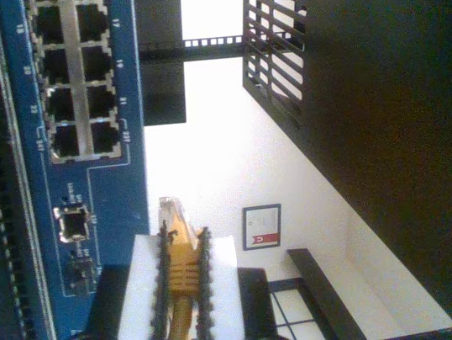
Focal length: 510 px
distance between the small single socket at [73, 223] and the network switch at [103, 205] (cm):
1.4
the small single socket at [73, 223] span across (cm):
1.2
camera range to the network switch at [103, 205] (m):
0.200
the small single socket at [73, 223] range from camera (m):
0.200
